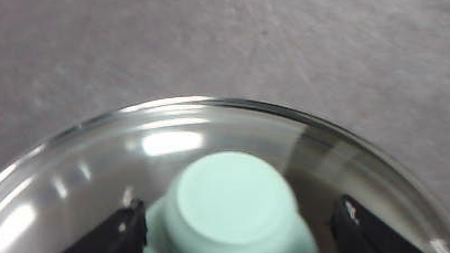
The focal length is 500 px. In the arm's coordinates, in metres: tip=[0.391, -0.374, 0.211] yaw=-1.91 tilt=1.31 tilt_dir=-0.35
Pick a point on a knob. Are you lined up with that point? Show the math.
Knob: pixel (229, 214)
Spot straight below the gripper: (245, 213)
Gap right in the image ≈ -0.003 m
Gap up in the image ≈ -0.009 m
Image right, in the arm's axes = (cos(yaw), sin(yaw)) = (cos(-1.91), sin(-1.91)) = (-0.333, -0.943)
Image up, in the arm's axes = (-sin(yaw), cos(yaw)) = (0.943, -0.333)
Move = gap right × image right + gap up × image up = -0.003 × (-0.333, -0.943) + (-0.009) × (0.943, -0.333) = (-0.007, 0.006) m
Target = tip + move = (0.391, -0.374) + (-0.007, 0.006) = (0.384, -0.368) m
Distance to move = √((-0.007)² + 0.006²) = 0.009 m
Lined up (within 0.02 m)? 0.009 < 0.02, so yes
